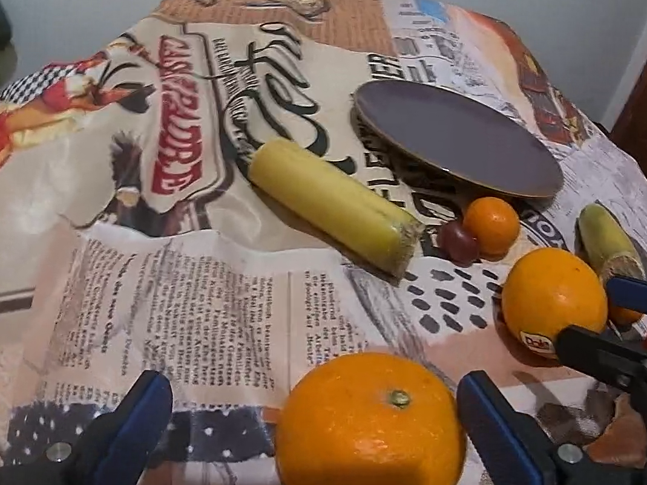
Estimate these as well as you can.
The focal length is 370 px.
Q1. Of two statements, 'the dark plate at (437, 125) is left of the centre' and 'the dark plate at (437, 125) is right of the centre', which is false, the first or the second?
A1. the first

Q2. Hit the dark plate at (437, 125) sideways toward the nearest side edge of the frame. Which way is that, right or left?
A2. right

